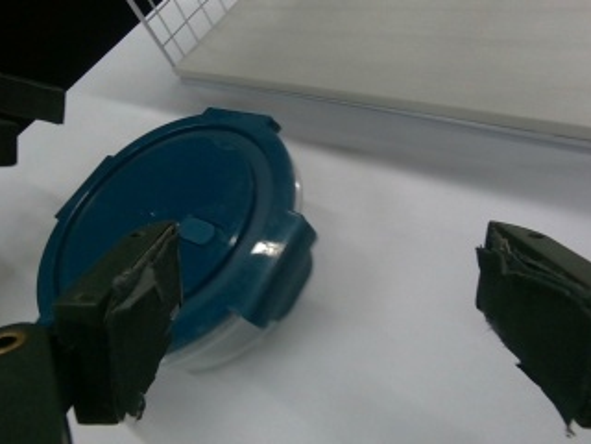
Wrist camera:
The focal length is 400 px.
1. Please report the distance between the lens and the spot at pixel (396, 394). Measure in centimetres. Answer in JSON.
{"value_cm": 18.7}
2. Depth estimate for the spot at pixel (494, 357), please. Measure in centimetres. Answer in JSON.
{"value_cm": 18.1}
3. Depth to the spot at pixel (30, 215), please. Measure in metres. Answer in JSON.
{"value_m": 0.363}
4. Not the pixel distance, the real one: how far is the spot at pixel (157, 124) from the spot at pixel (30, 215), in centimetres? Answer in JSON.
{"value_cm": 14.1}
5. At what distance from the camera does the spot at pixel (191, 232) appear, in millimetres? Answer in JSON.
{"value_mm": 187}
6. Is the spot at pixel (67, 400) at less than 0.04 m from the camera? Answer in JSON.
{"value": false}
